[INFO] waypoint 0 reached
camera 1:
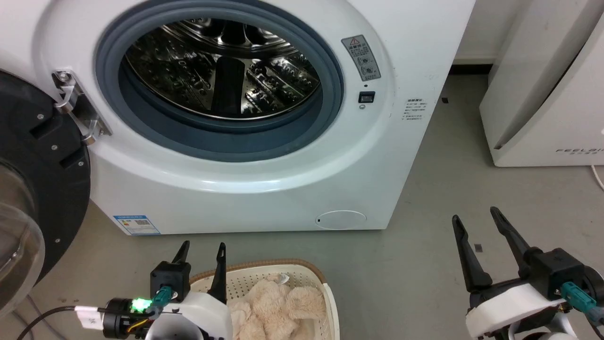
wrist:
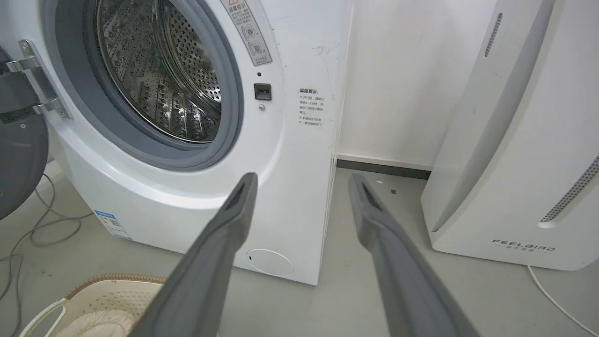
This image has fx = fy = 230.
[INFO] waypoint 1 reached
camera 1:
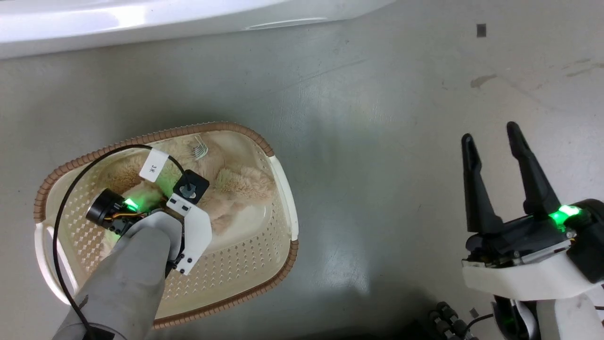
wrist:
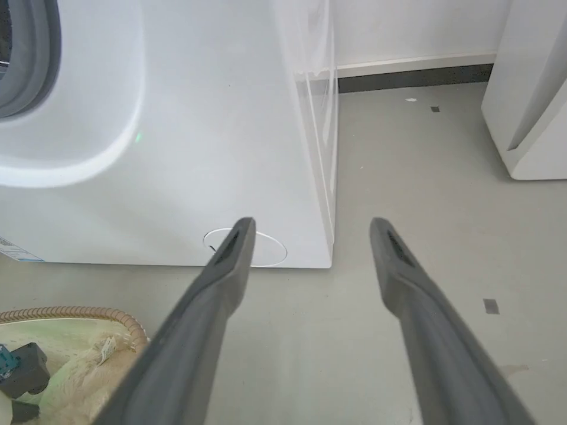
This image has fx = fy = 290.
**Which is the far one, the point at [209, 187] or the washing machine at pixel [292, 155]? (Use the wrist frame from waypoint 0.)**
point at [209, 187]

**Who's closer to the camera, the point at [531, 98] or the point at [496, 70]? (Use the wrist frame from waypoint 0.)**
point at [531, 98]

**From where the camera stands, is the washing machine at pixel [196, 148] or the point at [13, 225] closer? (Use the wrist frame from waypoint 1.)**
washing machine at pixel [196, 148]

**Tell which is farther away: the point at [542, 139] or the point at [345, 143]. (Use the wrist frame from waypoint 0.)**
point at [345, 143]

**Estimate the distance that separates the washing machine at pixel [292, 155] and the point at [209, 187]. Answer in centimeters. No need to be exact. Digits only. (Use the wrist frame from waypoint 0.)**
21

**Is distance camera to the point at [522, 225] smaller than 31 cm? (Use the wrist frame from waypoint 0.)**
No.

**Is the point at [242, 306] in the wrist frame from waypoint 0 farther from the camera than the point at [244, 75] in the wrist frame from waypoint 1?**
Yes.

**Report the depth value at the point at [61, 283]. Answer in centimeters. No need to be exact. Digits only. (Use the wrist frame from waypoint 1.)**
56

